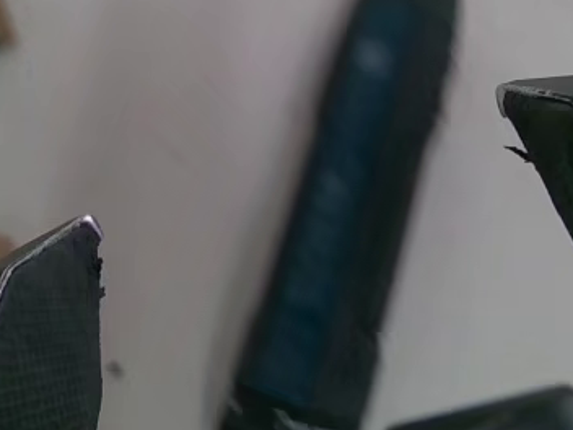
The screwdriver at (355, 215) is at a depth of 17.9 cm.
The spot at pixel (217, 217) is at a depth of 19.9 cm.
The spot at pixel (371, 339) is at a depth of 18.1 cm.
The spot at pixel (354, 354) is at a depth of 17.6 cm.
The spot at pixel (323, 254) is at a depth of 17.6 cm.
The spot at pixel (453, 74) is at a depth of 21.7 cm.
